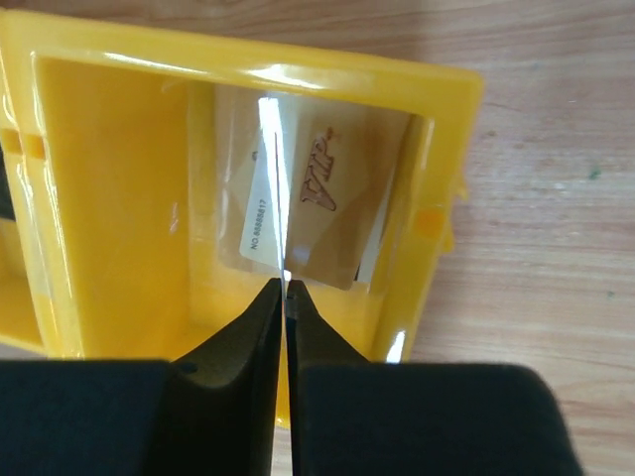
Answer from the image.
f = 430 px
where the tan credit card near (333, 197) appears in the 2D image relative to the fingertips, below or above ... Above
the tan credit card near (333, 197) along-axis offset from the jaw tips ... 4.5 centimetres
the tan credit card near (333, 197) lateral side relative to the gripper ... Right
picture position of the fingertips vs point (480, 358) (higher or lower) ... Higher
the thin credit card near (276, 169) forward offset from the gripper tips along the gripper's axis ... 5.6 centimetres
